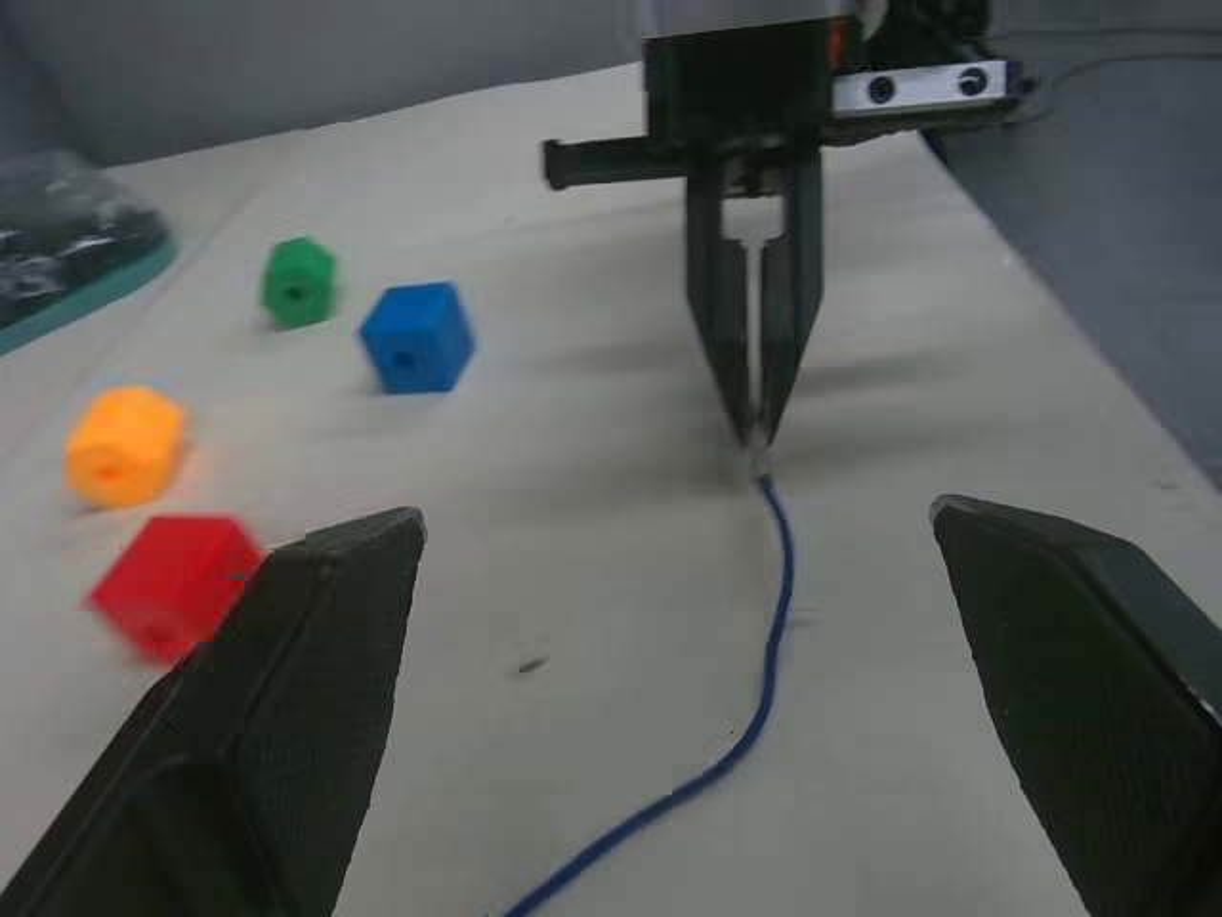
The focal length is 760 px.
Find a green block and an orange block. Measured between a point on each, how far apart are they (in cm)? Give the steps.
Green block: at (298, 276), depth ≈ 31.8 cm
Orange block: at (121, 453), depth ≈ 24.3 cm
Difference across the image ≈ 8.0 cm
Depth difference = 31.8 − 24.3 = 7.5 cm
Straight-line distance = √(difference across the image² + depth difference²) = √(8.0² + 7.5²) = 11.0 cm
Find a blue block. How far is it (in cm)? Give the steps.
Location: (417, 339)
Opposite edges: (365, 345), (471, 333)
Apparent size = √((471 − 365)² + (345 − 333)²) = 107 px
Physical size ≈ 3.8 cm
Depth = focal length × physical size ÷ apparent size = 760 × 3.8 ÷ 107 = 27.0 cm
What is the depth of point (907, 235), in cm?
29.1
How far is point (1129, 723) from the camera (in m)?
0.063
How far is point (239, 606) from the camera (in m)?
0.069
